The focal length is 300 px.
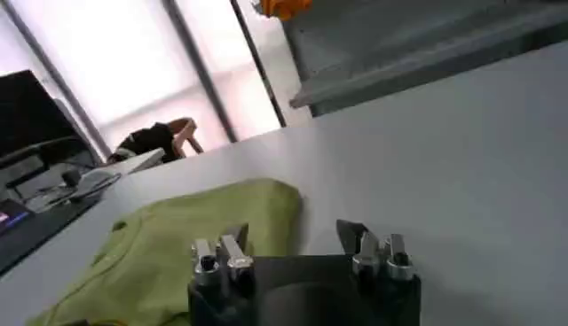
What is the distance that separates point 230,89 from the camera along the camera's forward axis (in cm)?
188.8

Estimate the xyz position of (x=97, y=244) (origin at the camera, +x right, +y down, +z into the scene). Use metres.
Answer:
(-0.301, 0.120, 0.460)

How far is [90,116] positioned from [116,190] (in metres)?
2.06

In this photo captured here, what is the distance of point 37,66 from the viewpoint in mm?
2207

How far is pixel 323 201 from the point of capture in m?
0.32

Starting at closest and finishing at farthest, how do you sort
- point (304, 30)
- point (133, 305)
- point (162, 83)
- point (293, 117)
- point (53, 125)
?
point (133, 305), point (53, 125), point (304, 30), point (293, 117), point (162, 83)

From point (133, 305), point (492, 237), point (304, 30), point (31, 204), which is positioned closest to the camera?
point (492, 237)

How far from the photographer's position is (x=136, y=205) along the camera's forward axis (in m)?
0.56

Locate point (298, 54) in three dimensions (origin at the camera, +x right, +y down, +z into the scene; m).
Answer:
(0.054, -0.554, 1.424)

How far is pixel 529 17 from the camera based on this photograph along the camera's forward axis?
88.4cm

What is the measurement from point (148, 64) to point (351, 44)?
1.41 metres

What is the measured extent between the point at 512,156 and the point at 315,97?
916 millimetres

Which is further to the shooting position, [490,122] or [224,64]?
[224,64]

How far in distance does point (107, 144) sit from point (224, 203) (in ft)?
8.53

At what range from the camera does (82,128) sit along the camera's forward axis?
2.44 m

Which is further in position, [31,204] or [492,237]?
[31,204]

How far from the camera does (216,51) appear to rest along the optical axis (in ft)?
5.88

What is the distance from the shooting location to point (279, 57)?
5.296 feet

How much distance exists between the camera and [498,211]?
8.29 inches

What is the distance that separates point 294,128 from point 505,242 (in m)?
0.45

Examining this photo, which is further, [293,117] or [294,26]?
[293,117]

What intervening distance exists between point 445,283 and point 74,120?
2.93m

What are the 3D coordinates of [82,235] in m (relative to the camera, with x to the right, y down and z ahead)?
(-0.375, 0.122, 0.534)
